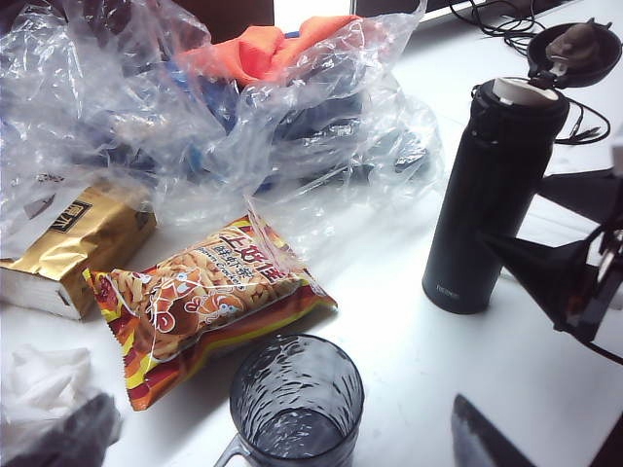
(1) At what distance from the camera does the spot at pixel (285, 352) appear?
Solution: 28.2 centimeters
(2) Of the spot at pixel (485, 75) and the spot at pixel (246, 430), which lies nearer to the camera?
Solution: the spot at pixel (246, 430)
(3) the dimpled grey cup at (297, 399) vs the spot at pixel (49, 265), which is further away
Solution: the spot at pixel (49, 265)
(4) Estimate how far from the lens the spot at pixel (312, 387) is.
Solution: 30.9 centimeters
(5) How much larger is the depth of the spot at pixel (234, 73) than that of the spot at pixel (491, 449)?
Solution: 17.4 centimeters
